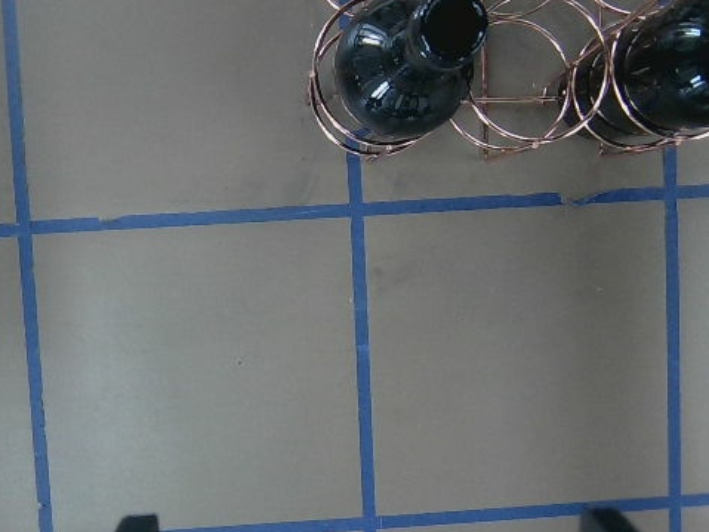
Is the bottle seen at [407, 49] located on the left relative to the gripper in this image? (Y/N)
N
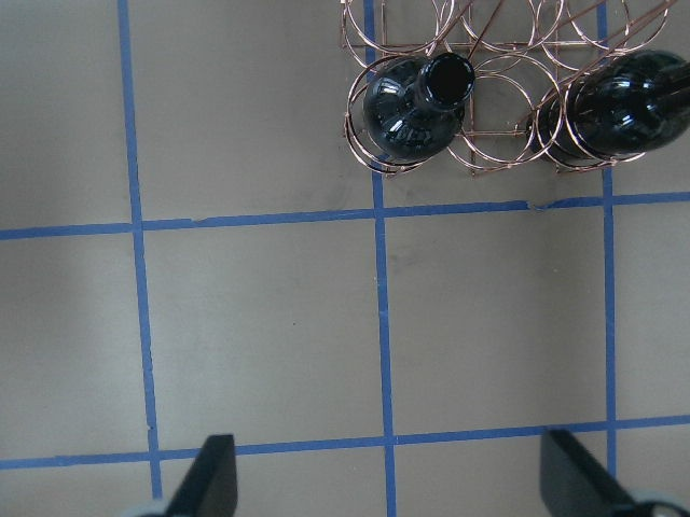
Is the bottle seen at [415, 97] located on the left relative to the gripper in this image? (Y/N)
N
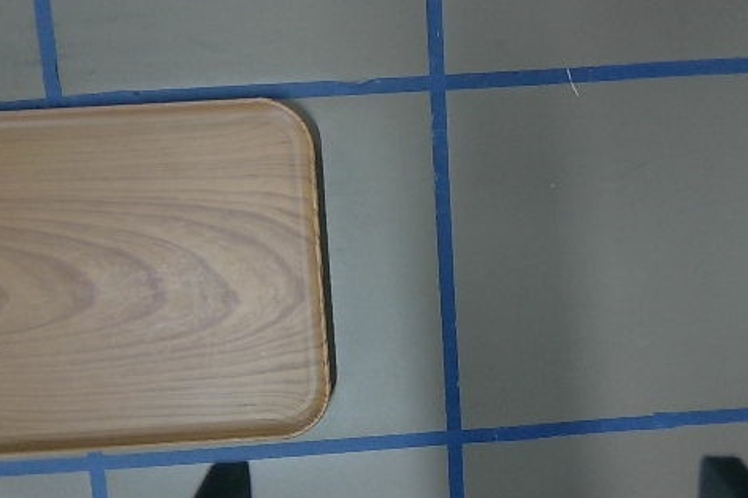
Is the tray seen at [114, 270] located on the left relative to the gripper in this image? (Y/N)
Y
